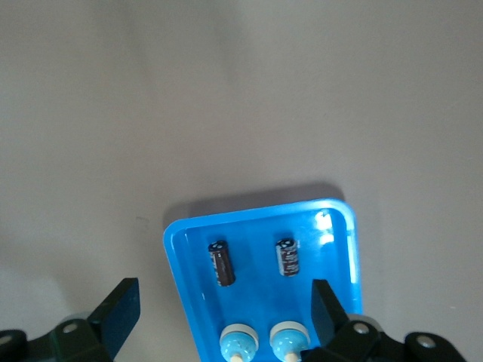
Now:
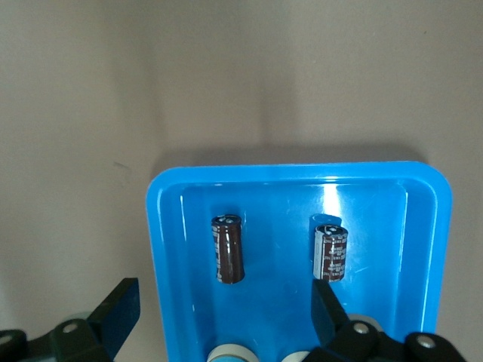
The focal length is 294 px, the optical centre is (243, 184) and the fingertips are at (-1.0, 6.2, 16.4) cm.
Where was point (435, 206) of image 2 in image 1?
[346, 223]
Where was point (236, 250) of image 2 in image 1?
[227, 264]
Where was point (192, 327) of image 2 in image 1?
[207, 317]
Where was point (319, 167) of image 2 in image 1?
[271, 209]
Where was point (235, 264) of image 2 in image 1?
[228, 273]
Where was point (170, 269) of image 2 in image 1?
[186, 283]
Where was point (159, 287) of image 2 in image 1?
[181, 296]
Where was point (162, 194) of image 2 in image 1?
[173, 236]
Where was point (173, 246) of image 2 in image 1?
[186, 268]
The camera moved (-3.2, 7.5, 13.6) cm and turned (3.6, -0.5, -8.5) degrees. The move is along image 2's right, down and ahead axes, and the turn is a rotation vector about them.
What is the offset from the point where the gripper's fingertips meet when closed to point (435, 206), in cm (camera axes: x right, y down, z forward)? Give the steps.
Same point in image 1: (346, 223)
Lens distortion: small
Corrected for the turn = (346, 223) rotated by (-3.6, 0.5, 8.5) degrees = (342, 257)
Disparity in x = 342 - 435 = -93 px
Pixels from centre = 342 - 243 = 99 px
Depth = (focal length * move right - pixels from centre * move ahead) / disparity = (294 * (-3.2) - 99 * 13.6) / (-93) = (-940.8 - 1346.4) / (-93) = -2287.2 / (-93) = 24.6 cm
Right of the camera ~ 16.3 cm
Down from the camera ~ 1.9 cm
From the fingertips = (right, down, depth) - fingertips = (16.3, 1.9, 24.6) - (-1.0, 6.2, 16.4) = (17.3, -4.3, 8.2) cm
Would closing now pinch that exact spot? no
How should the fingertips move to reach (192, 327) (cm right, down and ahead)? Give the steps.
Same point in image 1: (207, 317)
Lens distortion: small
Corrected for the turn = (207, 317) rotated by (-3.6, 0.5, 8.5) degrees = (187, 333)
Disparity in y = 333 - 327 = 6 px, too small to triangulate
Estimated depth ~ 32.6 cm
Right of the camera ~ -5.7 cm
Down from the camera ~ 16.1 cm
From the fingertips = (right, down, depth) - fingertips = (-5.7, 16.1, 32.6) - (-1.0, 6.2, 16.4) = (-4.7, 9.9, 16.2) cm
Would closing now pinch that exact spot? no
